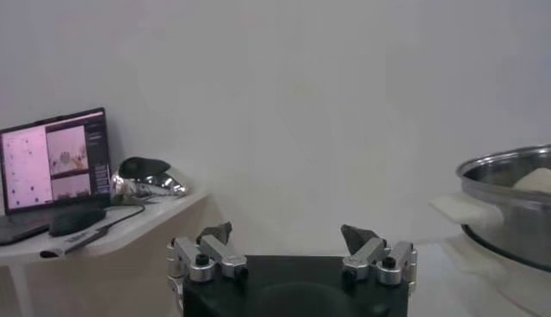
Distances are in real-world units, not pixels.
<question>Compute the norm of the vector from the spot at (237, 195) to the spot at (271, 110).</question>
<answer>Straight line: 236 millimeters.</answer>
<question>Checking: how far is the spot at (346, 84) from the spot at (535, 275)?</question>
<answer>The distance is about 491 millimeters.</answer>
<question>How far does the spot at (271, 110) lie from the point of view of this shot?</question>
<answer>Approximately 697 millimeters.</answer>
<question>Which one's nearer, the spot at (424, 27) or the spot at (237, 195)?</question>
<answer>The spot at (424, 27).</answer>
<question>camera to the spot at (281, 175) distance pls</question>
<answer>About 710 millimeters.</answer>
